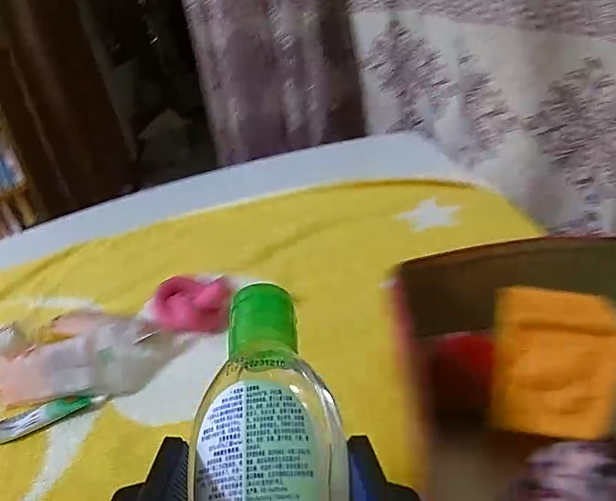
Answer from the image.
**The open red box located at 408,348 to the tube located at 41,421, how far (centimeters)? Digits only.**
23.7

**Please report the distance between the lens and the open red box located at 408,348. (Unit: centimeters) Digits only.**
17.9

**What's the 3D distance the point at 18,62 to the point at 104,49 (centimeters)? Digits only.**
169.6

**how much deeper in the frame is the point at 92,288 than the tube located at 41,421
(Unit: centimeters) Digits only.**
15.7

